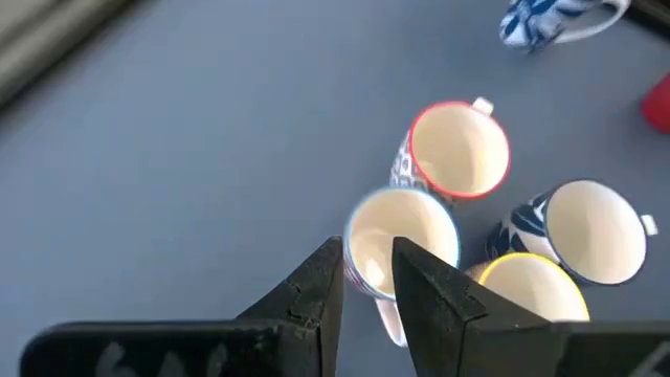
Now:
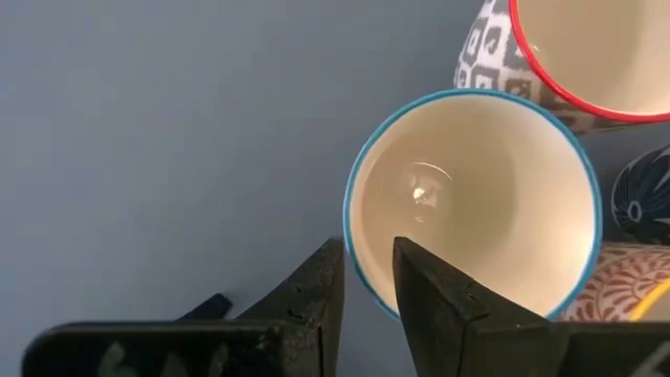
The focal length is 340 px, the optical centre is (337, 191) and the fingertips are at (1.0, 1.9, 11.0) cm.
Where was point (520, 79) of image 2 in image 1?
[419, 181]
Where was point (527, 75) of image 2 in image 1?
[421, 179]
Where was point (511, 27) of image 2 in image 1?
[411, 158]
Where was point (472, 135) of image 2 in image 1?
[399, 210]
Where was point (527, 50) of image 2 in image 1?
[418, 167]
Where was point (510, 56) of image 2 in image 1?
[413, 170]
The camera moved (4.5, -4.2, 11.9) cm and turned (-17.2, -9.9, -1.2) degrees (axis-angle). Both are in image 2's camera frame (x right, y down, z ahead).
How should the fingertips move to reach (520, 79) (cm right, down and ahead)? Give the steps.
In image 1: (419, 181)
Lens distortion: small
Corrected for the turn = (419, 181) rotated by (17.2, 9.9, 1.2) degrees = (493, 73)
Shift in x = 493 - 520 = -27 px
Pixels from centre = 493 - 337 = 156 px
Depth = (focal length * move right - pixels from centre * move ahead) / shift = (340 * 4.5 - 156 * 11.9) / (-27) = (1530 - 1856.4) / (-27) = -326.4 / (-27) = 12.1 cm
Right of the camera = (x - centre x) * depth / focal length = (520 - 337) * 12.1 / 340 = 6.5 cm
Down from the camera = (y - centre y) * depth / focal length = (79 - 191) * 12.1 / 340 = -4.0 cm
From the fingertips = (right, down, depth) - fingertips = (6.5, -4.0, 12.1) - (1.0, 1.9, 11.0) = (5.5, -5.9, 1.1) cm
Between the fingers? no
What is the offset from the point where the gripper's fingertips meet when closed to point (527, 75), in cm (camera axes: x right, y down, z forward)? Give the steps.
In image 1: (421, 179)
Lens distortion: small
Corrected for the turn = (421, 179) rotated by (17.2, 9.9, 1.2) degrees = (496, 71)
Shift in x = 496 - 527 = -31 px
Pixels from centre = 496 - 337 = 159 px
Depth = (focal length * move right - pixels from centre * move ahead) / shift = (340 * 4.5 - 159 * 11.9) / (-31) = (1530 - 1892.1) / (-31) = -362.1 / (-31) = 11.7 cm
Right of the camera = (x - centre x) * depth / focal length = (527 - 337) * 11.7 / 340 = 6.5 cm
Down from the camera = (y - centre y) * depth / focal length = (75 - 191) * 11.7 / 340 = -4.0 cm
From the fingertips = (right, down, depth) - fingertips = (6.5, -4.0, 11.7) - (1.0, 1.9, 11.0) = (5.5, -5.9, 0.7) cm
Between the fingers? no
